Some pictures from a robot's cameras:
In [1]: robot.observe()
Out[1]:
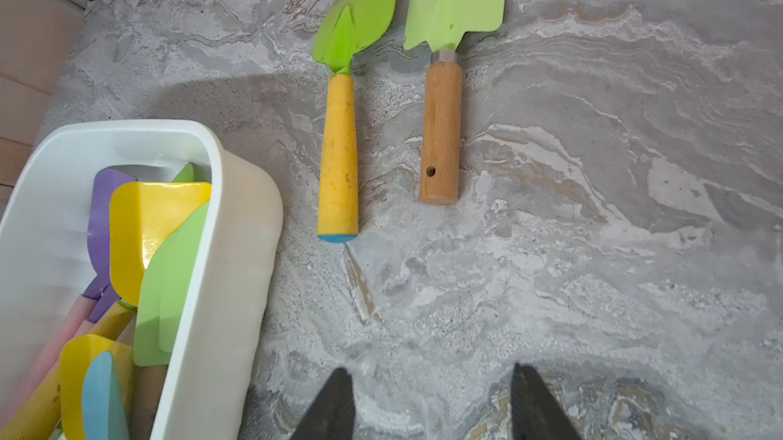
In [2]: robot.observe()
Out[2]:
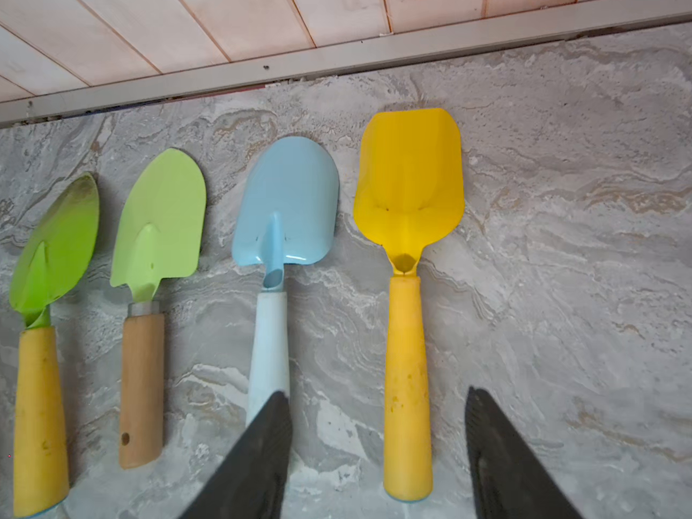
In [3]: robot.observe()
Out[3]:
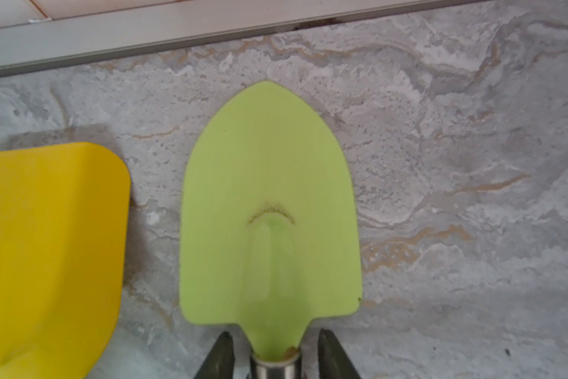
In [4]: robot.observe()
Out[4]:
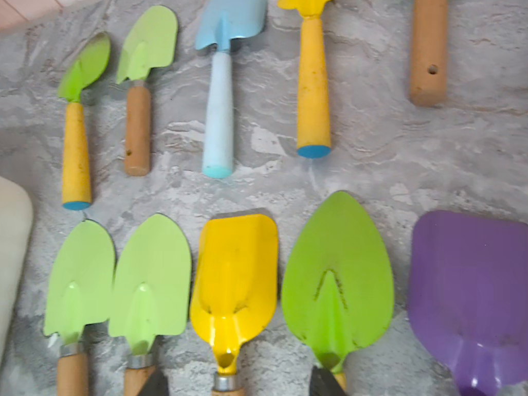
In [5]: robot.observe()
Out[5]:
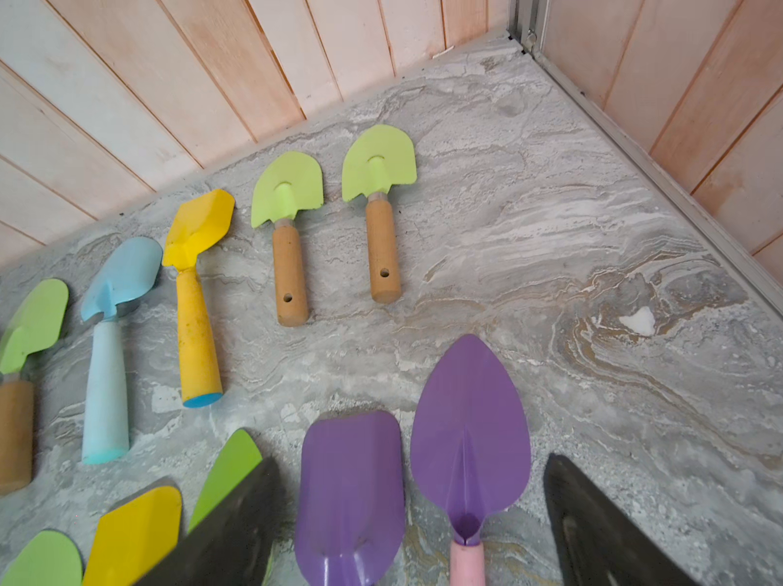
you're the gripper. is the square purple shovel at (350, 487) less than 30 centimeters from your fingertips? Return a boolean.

True

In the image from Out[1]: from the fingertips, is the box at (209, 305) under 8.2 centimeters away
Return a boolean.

False

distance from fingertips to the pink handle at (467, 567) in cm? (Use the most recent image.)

12.3

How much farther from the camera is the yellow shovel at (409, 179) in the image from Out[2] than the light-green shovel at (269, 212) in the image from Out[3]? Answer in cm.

10.7

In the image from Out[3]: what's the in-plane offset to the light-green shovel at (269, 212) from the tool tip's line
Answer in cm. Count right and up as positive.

-0.4, 4.1

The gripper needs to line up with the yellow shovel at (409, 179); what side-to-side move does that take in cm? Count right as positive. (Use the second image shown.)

1.3

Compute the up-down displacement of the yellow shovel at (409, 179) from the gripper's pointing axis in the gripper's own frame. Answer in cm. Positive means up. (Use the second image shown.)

0.9

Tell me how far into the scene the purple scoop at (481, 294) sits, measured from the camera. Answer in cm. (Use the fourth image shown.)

19.3

